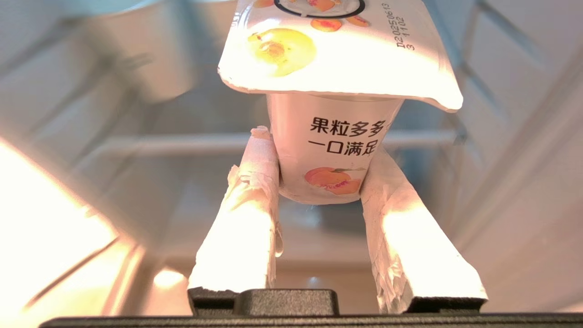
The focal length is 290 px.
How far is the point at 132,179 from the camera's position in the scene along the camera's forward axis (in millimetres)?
318

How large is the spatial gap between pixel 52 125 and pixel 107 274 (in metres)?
0.26

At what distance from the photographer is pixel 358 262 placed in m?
0.34

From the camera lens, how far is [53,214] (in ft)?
1.61

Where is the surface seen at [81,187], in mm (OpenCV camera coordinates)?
(-189, 19, 265)

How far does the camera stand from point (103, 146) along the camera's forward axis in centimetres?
27.9

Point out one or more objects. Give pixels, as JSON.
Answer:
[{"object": "cup", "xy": [334, 140]}]

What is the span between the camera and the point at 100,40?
257 mm

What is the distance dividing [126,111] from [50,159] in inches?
3.22

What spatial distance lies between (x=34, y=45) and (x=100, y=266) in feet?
1.05

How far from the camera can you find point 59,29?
23.1 centimetres

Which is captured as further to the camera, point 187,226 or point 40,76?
point 187,226

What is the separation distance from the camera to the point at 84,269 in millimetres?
421

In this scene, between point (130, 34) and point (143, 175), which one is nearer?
point (130, 34)

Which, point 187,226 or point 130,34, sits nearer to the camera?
point 130,34

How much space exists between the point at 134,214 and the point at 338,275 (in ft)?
0.80

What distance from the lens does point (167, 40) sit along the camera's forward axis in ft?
0.88

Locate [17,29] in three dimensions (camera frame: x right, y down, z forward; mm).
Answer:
(-189, -94, 204)
